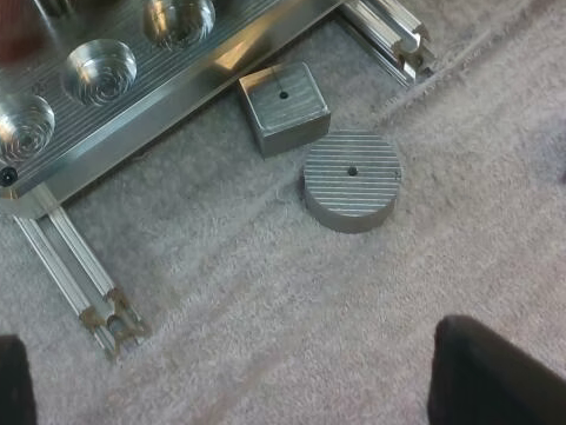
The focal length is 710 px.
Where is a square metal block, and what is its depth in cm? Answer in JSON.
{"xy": [284, 105], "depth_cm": 39.2}
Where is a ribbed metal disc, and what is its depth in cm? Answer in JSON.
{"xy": [351, 179], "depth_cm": 37.0}
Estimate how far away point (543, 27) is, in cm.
42.3
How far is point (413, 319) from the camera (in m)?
0.364
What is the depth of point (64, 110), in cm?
37.6
